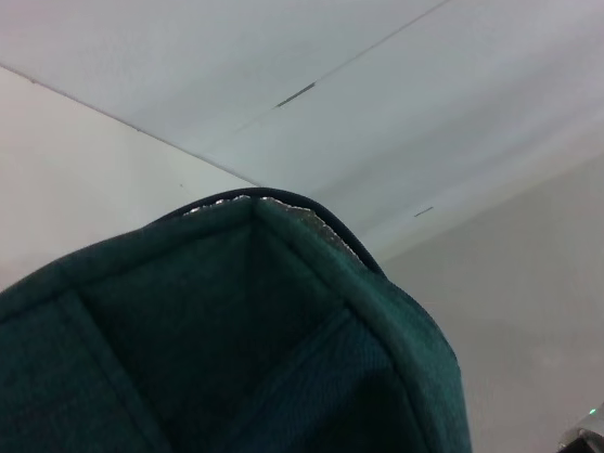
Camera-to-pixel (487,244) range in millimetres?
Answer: 1630
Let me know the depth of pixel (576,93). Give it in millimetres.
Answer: 1022
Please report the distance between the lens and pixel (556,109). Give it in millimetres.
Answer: 1059
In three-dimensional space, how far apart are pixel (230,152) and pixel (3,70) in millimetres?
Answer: 292
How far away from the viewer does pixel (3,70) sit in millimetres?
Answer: 443
